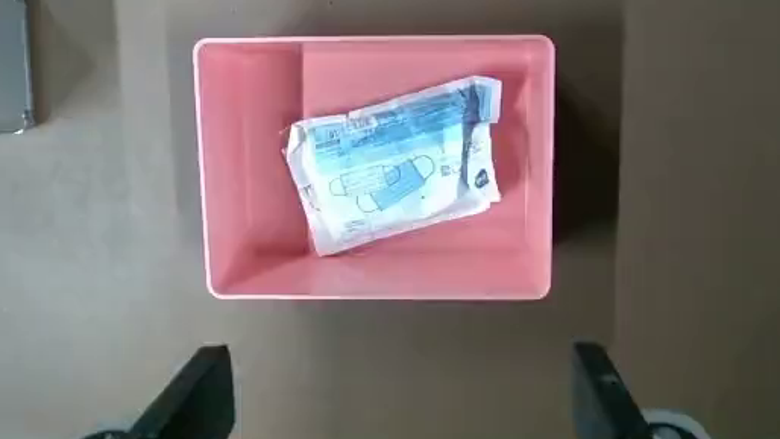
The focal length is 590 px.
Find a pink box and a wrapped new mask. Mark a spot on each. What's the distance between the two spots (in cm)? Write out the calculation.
Pink box: at (239, 262), depth ≈ 60.4 cm
Wrapped new mask: at (393, 167), depth ≈ 60.5 cm
Difference across the image ≈ 18.7 cm
Depth difference = 60.5 − 60.4 = 0.1 cm
Distance = √(difference across the image² + depth difference²) = √(18.7² + 0.1²) = 18.7 cm
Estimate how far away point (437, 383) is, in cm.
66.2
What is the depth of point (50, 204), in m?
0.648
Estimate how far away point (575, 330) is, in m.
0.650
